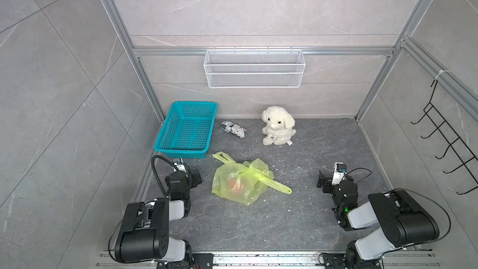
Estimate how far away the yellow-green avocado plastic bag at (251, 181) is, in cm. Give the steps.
Edges: (213, 174), (289, 188)
Actual size ≈ 32.4 cm
Apparent size = sqrt((289 - 213)^2 + (188 - 174)^2) = 77 px
Focal length ≈ 210 px
Depth = focal length * actual size / apparent size = 210 * 32.4 / 77 = 88.4 cm
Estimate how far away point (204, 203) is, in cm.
90.9
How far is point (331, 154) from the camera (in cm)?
107.2
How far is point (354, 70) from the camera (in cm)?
102.8
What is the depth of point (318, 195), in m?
0.93
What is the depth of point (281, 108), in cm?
97.5
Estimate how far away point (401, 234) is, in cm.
44.7
